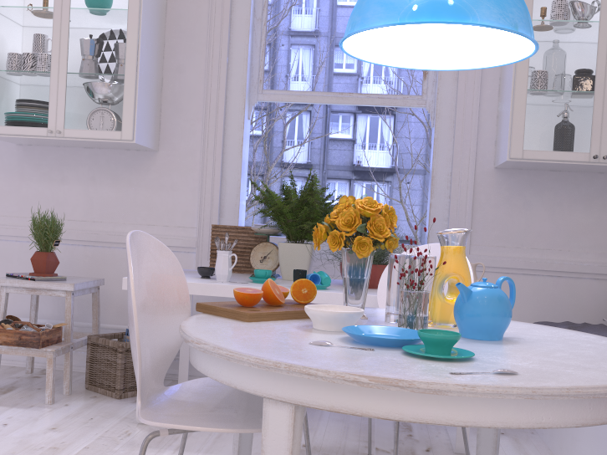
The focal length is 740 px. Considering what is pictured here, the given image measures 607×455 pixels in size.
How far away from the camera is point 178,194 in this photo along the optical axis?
405cm

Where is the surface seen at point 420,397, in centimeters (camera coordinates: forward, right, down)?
(127, 20, 29)

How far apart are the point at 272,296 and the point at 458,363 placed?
0.68 meters

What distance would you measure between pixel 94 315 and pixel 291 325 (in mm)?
2307

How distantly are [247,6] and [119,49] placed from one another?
779 mm

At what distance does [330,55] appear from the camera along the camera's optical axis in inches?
162

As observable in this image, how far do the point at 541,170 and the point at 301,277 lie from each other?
158 cm

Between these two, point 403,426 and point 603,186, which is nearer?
point 403,426

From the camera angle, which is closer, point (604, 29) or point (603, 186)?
point (604, 29)

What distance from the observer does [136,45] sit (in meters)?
3.66

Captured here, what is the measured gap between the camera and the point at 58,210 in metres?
4.12

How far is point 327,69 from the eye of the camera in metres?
4.11

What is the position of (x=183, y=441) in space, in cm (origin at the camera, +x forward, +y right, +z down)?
(199, -32, 58)

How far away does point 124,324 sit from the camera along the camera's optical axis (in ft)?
13.4

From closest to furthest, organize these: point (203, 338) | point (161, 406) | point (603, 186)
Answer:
point (203, 338) → point (161, 406) → point (603, 186)

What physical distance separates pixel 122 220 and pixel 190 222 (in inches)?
15.1

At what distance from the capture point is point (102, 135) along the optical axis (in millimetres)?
3684

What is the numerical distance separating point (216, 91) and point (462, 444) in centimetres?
222

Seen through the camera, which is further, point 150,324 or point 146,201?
point 146,201

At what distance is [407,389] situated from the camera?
125cm

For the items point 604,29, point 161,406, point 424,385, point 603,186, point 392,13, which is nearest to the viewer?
point 424,385

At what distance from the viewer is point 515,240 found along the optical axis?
3862 mm

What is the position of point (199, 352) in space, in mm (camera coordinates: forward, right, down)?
(1583, -224, 269)
